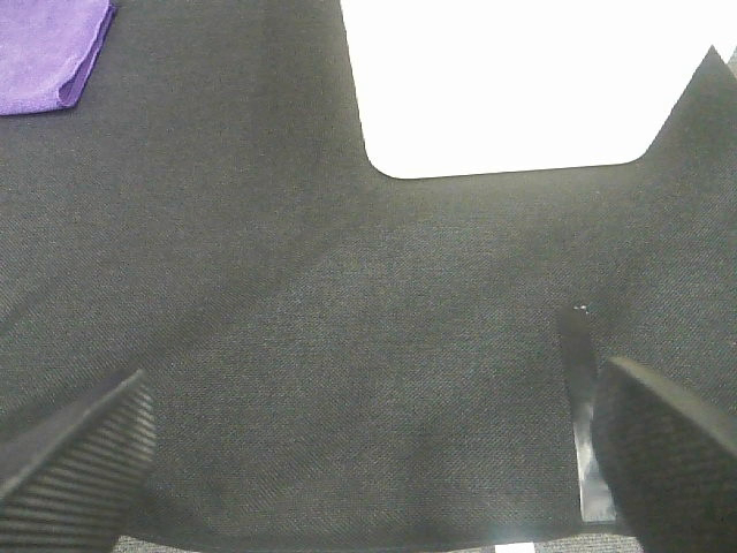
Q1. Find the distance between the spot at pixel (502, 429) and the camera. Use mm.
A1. Roughly 316 mm

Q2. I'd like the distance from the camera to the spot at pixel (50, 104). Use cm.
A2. Roughly 48.8 cm

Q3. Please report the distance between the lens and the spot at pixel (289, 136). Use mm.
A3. Roughly 466 mm

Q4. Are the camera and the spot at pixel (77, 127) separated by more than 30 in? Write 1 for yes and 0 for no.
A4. 0

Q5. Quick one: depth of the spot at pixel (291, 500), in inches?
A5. Roughly 11.5 in

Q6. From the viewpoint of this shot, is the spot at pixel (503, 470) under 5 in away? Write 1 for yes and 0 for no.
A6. 0

